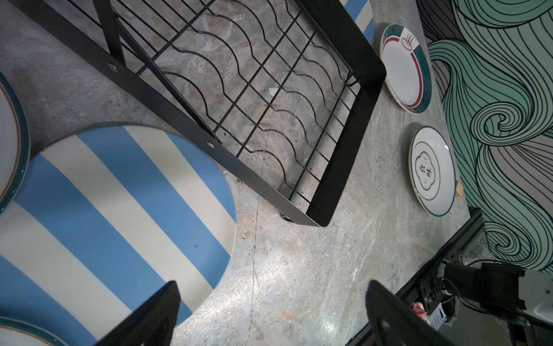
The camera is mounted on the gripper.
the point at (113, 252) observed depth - 7 inches
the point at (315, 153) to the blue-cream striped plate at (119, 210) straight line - 10 inches
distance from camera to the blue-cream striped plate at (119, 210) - 8 inches
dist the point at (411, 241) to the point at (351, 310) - 8 inches
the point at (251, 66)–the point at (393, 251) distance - 16 inches
